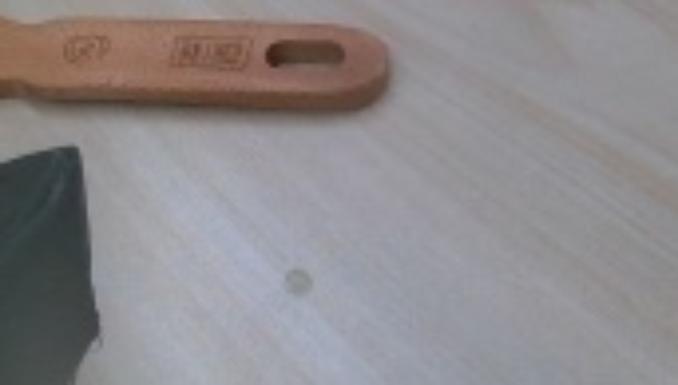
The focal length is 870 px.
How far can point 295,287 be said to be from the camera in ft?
0.617

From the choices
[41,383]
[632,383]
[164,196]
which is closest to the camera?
[41,383]

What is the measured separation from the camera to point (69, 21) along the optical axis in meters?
0.229

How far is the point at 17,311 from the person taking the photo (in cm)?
7.8

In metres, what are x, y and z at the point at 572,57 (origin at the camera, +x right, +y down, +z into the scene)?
(0.059, -0.034, 0.217)

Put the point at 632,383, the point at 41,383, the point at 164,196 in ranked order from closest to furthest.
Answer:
the point at 41,383
the point at 632,383
the point at 164,196

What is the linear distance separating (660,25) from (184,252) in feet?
0.437

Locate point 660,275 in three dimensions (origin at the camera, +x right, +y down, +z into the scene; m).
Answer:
(0.067, 0.017, 0.182)

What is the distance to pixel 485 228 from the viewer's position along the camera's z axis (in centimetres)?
19.2

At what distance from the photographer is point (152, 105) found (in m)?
0.221

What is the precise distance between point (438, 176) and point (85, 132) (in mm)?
90

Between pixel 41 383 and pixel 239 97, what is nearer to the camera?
pixel 41 383

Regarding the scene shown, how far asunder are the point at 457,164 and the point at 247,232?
0.051 m

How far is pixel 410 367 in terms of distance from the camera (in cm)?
17.6

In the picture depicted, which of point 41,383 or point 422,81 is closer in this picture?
point 41,383

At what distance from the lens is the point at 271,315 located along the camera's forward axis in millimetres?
185

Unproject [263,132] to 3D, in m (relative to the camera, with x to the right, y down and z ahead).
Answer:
(-0.018, -0.015, 0.213)

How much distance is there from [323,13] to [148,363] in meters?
0.105

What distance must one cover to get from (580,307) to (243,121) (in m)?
0.092

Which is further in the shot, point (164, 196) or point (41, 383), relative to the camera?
point (164, 196)

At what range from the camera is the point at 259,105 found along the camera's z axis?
0.702 ft

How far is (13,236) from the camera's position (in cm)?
7.8

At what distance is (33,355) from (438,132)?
14.0 cm
